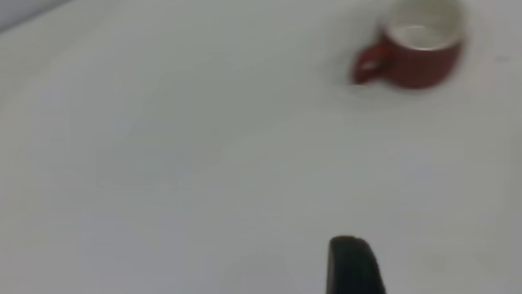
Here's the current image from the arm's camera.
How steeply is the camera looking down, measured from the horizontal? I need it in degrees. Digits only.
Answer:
67
